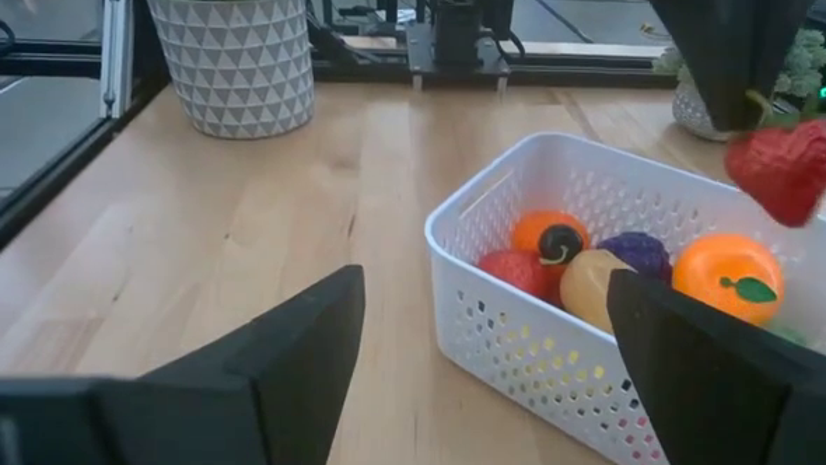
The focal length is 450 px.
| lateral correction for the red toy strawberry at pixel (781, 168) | right |
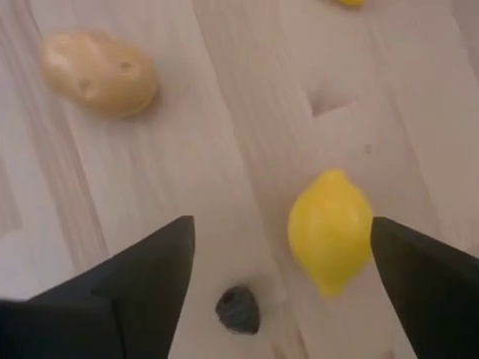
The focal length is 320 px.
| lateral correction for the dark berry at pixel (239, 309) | left |
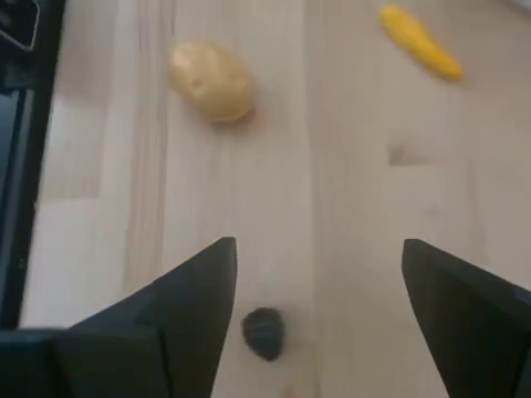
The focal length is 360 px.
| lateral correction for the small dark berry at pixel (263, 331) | left |
